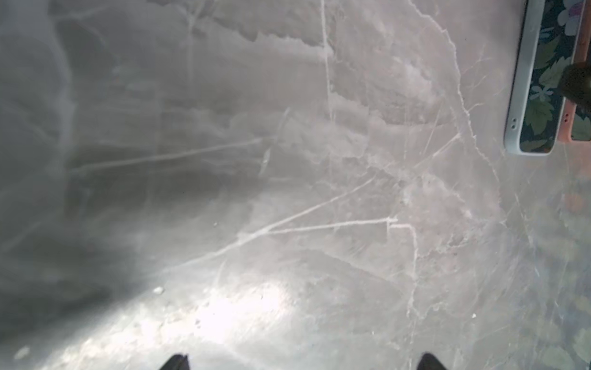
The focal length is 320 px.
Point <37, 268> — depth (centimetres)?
9.8

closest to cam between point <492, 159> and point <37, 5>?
point <37, 5>

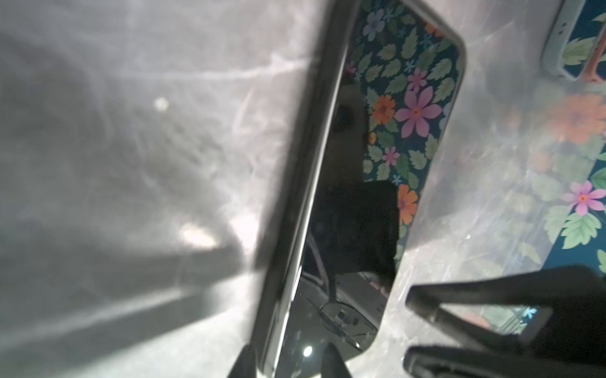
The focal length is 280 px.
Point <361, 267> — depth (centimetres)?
12.4

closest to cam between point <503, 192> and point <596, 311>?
point <596, 311>

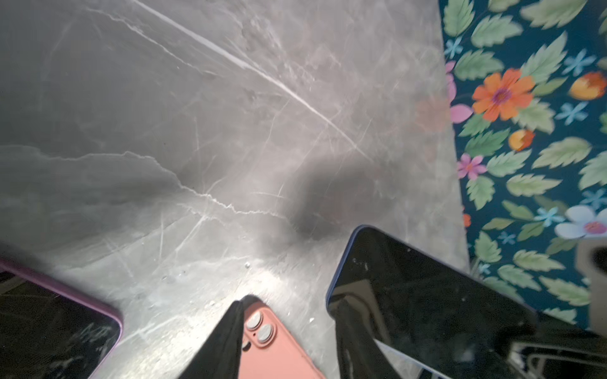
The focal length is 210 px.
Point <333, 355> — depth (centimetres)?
23.8

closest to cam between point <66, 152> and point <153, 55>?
point <66, 152>

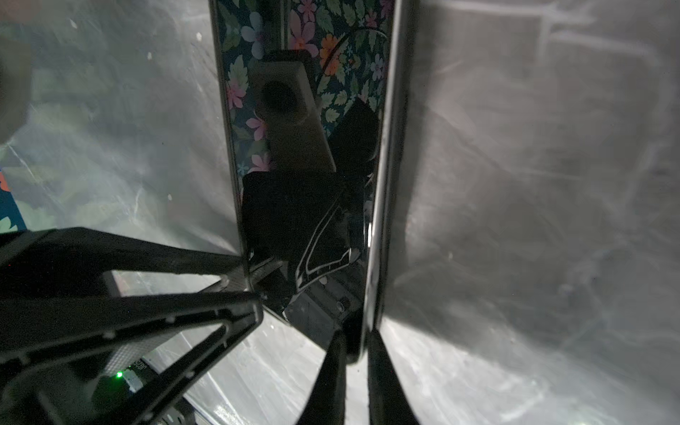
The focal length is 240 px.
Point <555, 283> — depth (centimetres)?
6.9

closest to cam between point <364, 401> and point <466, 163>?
point <466, 163>

